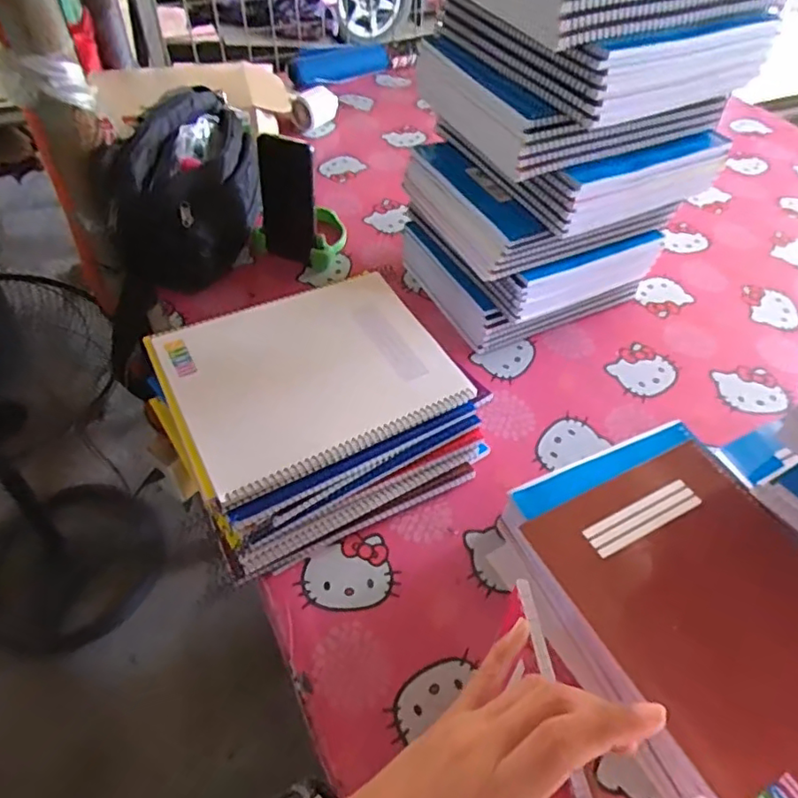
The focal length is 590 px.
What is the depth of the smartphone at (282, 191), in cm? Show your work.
Edges: (285, 136), (290, 260)
Real size across the view ≈ 16.0 cm
Apparent size = √((290 - 285)² + (260 - 136)²) = 124 px
Distance from the camera = focal length · real size / apparent size = 590 · 16.0 / 124 = 76.1 cm
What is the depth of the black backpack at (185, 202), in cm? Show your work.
Edges: (183, 88), (183, 293)
Real size across the view ≈ 26.7 cm
Apparent size = 293 - 88 = 205 px
Distance from the camera = focal length · real size / apparent size = 590 · 26.7 / 205 = 76.8 cm
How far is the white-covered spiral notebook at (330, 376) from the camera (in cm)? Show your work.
Edges: (176, 428), (429, 333)
Real size across the view ≈ 25.8 cm
Apparent size = √((429 - 176)² + (428 - 333)²) = 270 px
Distance from the camera = focal length · real size / apparent size = 590 · 25.8 / 270 = 56.4 cm
